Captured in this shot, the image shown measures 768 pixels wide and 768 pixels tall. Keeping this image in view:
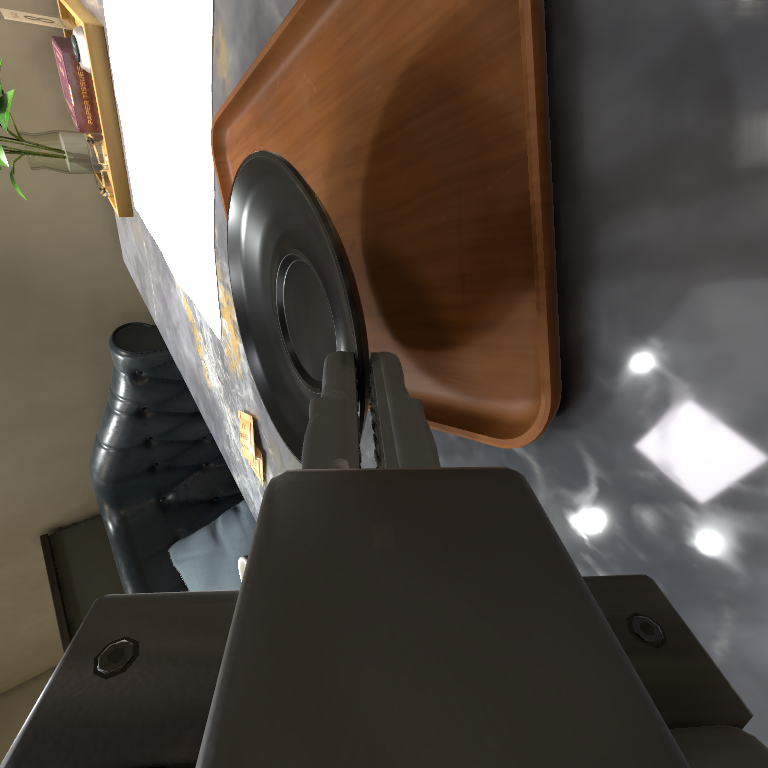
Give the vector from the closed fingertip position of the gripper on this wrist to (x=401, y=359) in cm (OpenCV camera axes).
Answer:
(1.9, -0.9, 8.6)

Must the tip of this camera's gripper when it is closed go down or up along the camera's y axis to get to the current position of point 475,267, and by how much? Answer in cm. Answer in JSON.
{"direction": "up", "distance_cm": 4.8}

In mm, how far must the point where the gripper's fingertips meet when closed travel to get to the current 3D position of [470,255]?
76

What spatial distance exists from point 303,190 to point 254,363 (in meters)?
0.146

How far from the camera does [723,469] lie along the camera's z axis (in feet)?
0.462

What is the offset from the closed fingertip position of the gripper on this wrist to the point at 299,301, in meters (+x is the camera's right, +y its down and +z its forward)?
(-0.036, -0.038, 0.055)

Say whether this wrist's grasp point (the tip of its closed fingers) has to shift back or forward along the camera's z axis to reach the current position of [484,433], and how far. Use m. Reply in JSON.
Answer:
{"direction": "forward", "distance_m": 0.032}

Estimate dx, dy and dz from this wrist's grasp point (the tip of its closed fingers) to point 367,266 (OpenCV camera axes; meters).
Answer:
(-0.001, -0.066, 0.088)

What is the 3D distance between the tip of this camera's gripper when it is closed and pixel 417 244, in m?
0.087

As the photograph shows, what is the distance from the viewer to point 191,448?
1.451m

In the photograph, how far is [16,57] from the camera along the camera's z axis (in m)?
0.761

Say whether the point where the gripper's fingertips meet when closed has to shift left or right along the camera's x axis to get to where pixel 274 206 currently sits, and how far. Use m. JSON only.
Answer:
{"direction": "left", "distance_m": 0.044}

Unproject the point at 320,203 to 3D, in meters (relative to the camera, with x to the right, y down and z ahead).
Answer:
(-0.023, -0.065, 0.153)

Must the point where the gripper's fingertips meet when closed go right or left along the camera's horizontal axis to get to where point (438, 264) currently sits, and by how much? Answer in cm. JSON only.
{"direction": "right", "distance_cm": 3.6}

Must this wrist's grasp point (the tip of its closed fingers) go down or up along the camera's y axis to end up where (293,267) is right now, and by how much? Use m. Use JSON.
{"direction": "up", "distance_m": 0.055}

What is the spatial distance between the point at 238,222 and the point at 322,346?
8.8 centimetres

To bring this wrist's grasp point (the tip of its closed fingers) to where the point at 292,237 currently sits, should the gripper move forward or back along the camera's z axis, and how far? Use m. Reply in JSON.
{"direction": "forward", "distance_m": 0.037}

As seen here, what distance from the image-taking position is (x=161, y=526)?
4.842 feet

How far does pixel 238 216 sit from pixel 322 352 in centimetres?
9.0

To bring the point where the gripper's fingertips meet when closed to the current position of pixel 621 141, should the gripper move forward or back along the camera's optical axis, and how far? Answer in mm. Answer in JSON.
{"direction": "back", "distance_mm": 29}
